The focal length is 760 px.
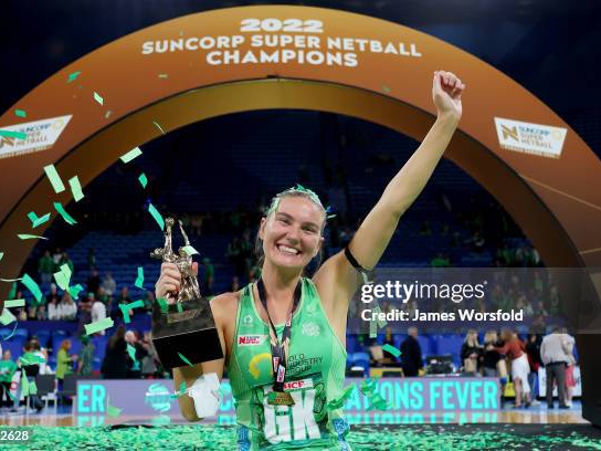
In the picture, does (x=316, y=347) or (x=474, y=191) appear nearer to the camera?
(x=316, y=347)

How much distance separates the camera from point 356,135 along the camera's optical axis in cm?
3028

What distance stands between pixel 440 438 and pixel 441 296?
1550 mm

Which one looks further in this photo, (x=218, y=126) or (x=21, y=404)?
(x=218, y=126)

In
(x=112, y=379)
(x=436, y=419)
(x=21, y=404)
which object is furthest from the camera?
(x=21, y=404)

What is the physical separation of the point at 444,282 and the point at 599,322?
1765mm

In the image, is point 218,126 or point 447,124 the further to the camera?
point 218,126

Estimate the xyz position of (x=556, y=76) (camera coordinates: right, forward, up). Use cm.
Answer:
(1002, 2987, 582)

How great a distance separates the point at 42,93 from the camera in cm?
801

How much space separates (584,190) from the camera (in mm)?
8321

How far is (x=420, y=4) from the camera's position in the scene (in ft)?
96.3

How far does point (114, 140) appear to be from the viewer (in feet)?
26.6

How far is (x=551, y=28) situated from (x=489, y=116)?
2378 centimetres

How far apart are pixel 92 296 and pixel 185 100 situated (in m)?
11.1

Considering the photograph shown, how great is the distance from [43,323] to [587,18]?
23157 millimetres

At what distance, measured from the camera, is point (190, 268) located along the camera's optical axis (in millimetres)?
2701

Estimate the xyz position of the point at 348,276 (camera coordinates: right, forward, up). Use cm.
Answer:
(19, 303, -21)

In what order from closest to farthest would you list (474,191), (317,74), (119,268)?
1. (317,74)
2. (119,268)
3. (474,191)

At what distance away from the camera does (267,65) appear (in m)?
8.03

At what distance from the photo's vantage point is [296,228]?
282cm

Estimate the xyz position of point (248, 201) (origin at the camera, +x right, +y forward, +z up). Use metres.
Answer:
(-1.84, 26.60, 0.83)

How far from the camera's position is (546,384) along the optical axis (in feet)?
50.4

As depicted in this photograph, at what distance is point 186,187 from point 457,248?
1004cm
